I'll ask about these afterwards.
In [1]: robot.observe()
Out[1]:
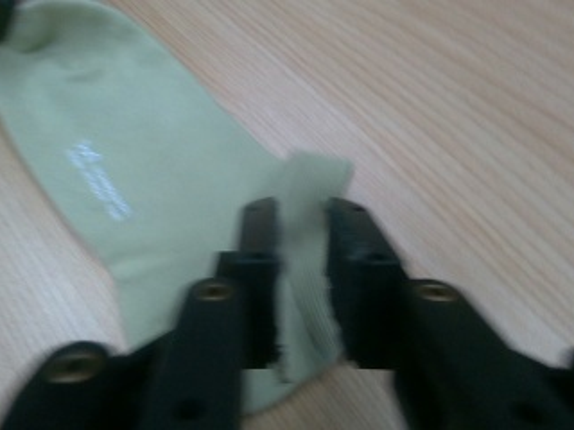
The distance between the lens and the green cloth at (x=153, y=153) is 6.0 inches.
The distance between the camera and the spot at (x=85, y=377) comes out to 2.1 inches.
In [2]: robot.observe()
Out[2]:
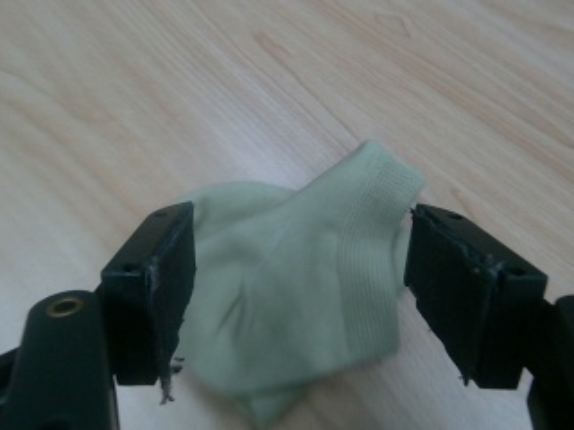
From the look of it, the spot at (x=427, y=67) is 7.6 inches from the camera.
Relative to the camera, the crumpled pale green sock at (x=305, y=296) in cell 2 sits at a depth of 5.0 inches.
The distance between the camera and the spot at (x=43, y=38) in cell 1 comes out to 6.4 inches.
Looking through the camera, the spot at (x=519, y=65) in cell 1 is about 7.6 inches away.
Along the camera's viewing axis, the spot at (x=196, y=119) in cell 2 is 6.7 inches out.
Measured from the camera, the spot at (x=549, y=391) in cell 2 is 2.5 inches away.
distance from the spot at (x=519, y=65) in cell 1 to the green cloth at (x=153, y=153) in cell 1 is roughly 6.9 inches
